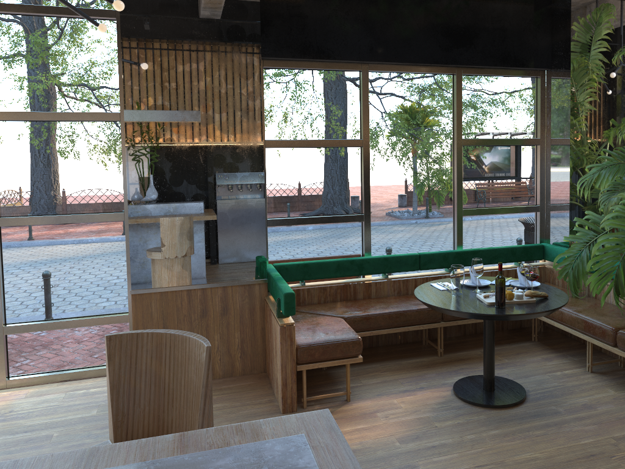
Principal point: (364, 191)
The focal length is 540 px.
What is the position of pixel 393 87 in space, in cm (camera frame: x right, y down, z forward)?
(28, -99, 516)

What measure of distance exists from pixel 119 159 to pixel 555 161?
409cm

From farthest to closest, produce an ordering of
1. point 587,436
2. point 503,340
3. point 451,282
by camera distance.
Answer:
point 503,340 > point 451,282 > point 587,436

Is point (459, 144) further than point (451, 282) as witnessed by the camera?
Yes

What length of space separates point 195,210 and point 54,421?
5.60ft

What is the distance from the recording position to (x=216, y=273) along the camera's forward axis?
4.32 m

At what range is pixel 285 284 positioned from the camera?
3.96 meters

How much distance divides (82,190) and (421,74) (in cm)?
317

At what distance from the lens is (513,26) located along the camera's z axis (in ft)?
17.6

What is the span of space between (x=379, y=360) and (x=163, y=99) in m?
2.79

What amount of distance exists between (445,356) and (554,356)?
95cm

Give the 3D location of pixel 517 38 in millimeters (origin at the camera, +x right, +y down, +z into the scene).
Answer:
(1523, -1518, 5379)

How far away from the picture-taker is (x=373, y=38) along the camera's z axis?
492 cm

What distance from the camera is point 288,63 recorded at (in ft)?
15.7

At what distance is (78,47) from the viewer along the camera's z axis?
14.2 feet

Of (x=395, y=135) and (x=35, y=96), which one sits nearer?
(x=35, y=96)

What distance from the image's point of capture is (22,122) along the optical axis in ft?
13.9

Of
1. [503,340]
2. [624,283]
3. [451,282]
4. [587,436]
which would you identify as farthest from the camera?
[503,340]

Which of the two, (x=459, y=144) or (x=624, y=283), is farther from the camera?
(x=459, y=144)

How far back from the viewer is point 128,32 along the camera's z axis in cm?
403

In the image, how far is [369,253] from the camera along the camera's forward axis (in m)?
5.11

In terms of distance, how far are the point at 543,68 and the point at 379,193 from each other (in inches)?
83.5

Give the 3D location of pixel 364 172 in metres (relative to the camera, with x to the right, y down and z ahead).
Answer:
(0.00, -0.17, 5.05)
